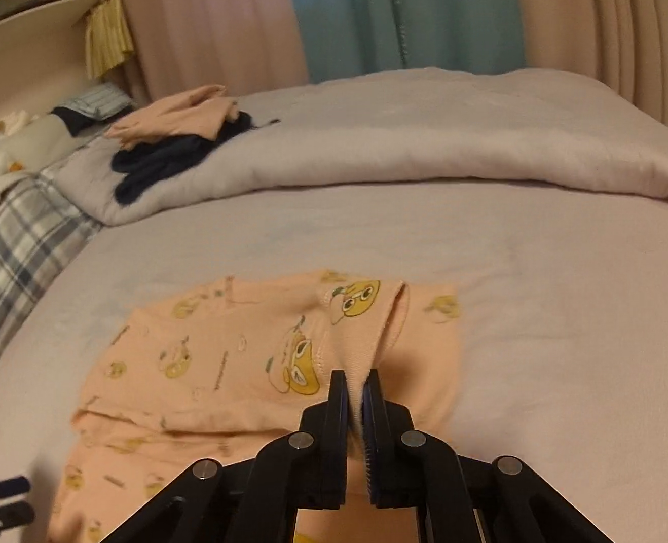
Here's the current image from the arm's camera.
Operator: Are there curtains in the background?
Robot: Yes, there are curtains behind the bed.
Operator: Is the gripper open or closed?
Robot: The gripper is nearly closed, with its jaws pinching the fabric.
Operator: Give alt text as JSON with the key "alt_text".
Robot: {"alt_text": "A robot gripper over a peach garment with a yellow cartoon print, laid on a bed with a duvet folded back and curtains behind."}
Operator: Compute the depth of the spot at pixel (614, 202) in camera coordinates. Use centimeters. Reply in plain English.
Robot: As far as I can tell, the spot at pixel (614, 202) is 29.4 cm from the camera.
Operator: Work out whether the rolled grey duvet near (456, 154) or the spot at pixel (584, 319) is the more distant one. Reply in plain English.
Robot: Measured from the camera, the farther of the rolled grey duvet near (456, 154) and the spot at pixel (584, 319) is the rolled grey duvet near (456, 154).
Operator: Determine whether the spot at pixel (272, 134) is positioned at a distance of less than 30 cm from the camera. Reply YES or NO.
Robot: NO
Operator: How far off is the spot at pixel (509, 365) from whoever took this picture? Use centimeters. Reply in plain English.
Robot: Along the camera's viewing axis, the spot at pixel (509, 365) is 18.4 cm out.
